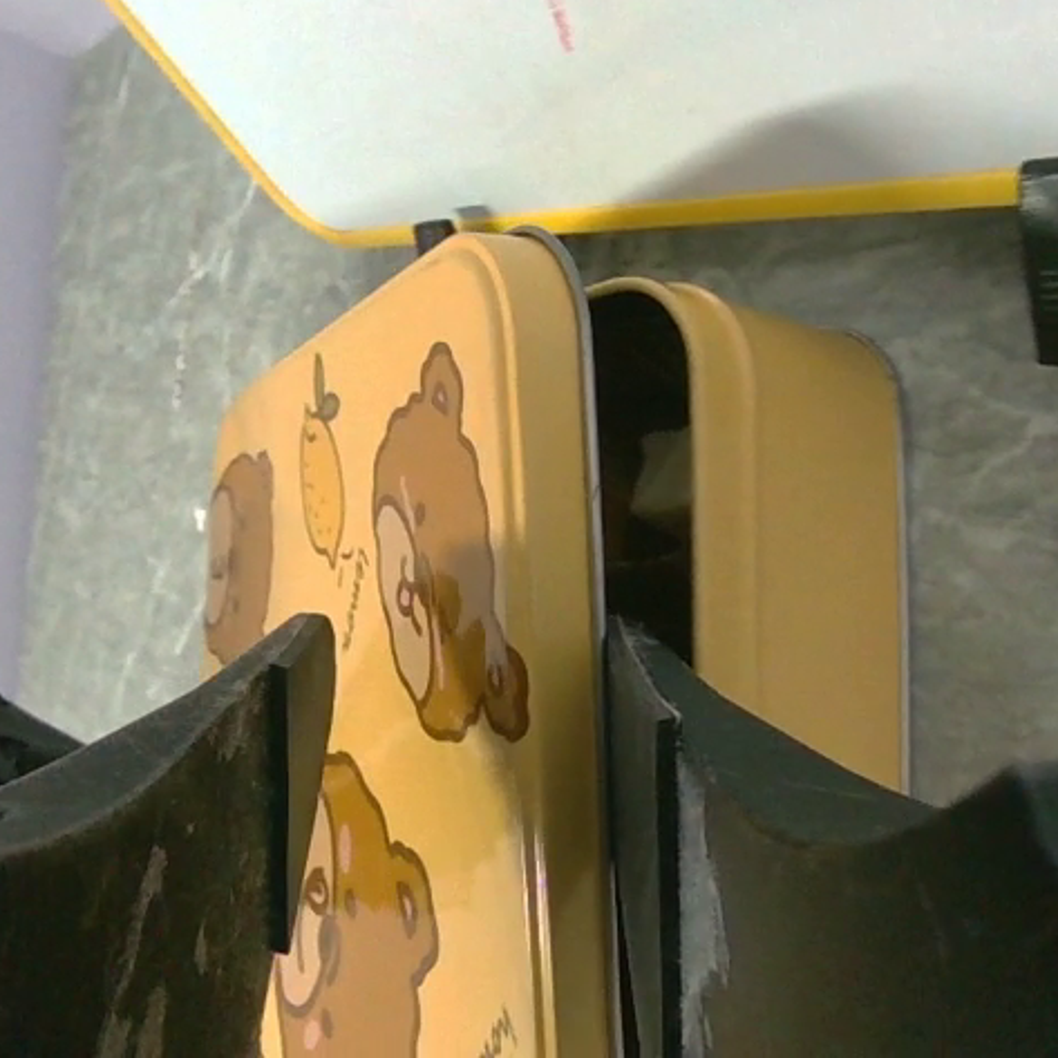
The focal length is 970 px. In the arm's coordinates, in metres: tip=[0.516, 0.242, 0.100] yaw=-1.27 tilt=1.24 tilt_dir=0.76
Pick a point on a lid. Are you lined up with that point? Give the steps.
Lid: at (432, 567)
Spot straight below the gripper: (465, 638)
Error right in the image ≈ -0.003 m
Error up in the image ≈ 0.010 m
Image right, in the arm's axes = (cos(yaw), sin(yaw)) = (cos(-1.27), sin(-1.27)) = (0.296, -0.955)
Image up, in the arm's axes = (-sin(yaw), cos(yaw)) = (0.955, 0.296)
Move = error right · image right + error up · image up = -0.003 · (0.296, -0.955) + 0.010 · (0.955, 0.296) = (0.009, 0.006) m
Target = tip + move = (0.516, 0.242) + (0.009, 0.006) = (0.525, 0.248) m
Length of the move = √(0.009² + 0.006²) = 0.011 m
Lined up (within 0.02 m)? 0.011 < 0.02, so yes
